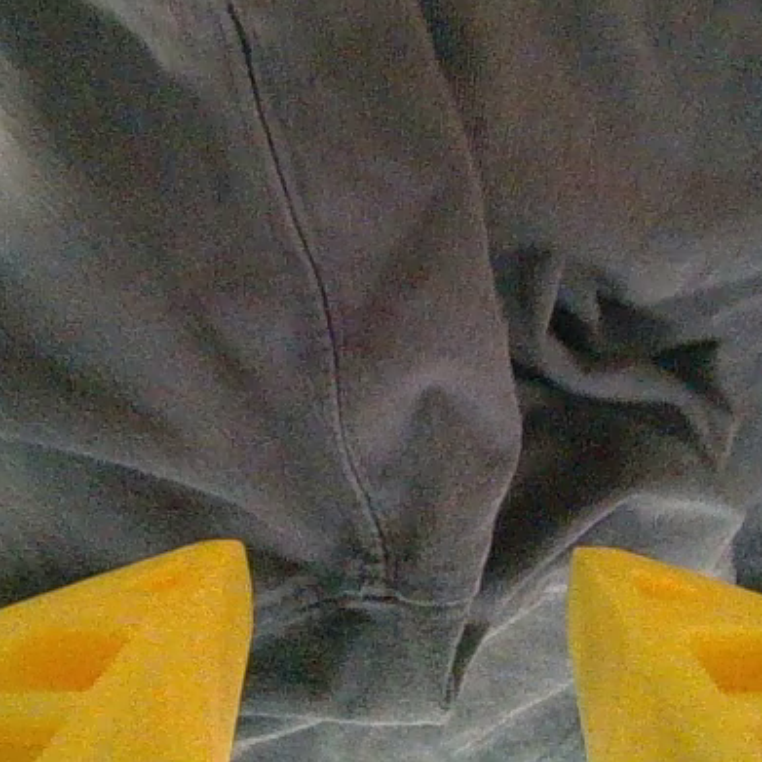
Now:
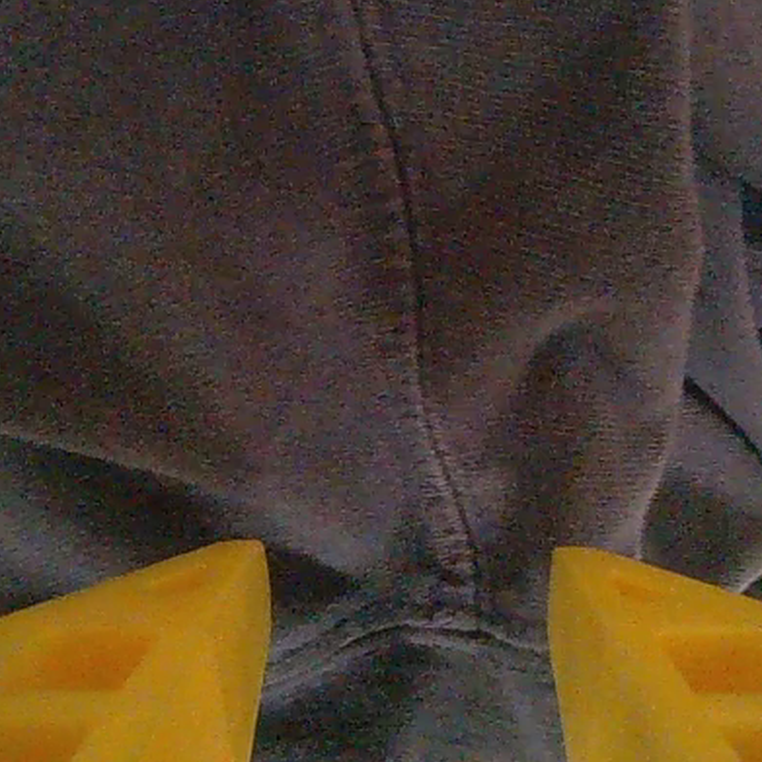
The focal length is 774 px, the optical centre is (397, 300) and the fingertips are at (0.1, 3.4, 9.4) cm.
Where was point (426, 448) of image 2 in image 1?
[346, 466]
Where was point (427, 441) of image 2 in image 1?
[347, 461]
